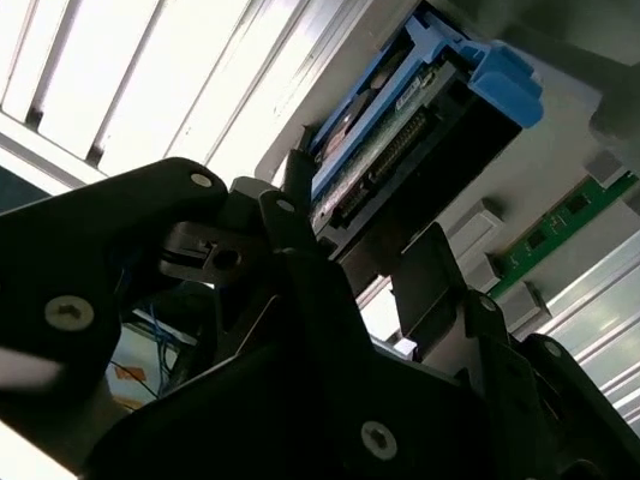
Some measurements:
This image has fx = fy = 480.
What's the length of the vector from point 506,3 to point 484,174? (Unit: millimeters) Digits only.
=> 89
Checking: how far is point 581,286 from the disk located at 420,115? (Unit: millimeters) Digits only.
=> 255
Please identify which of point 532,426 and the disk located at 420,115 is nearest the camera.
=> point 532,426
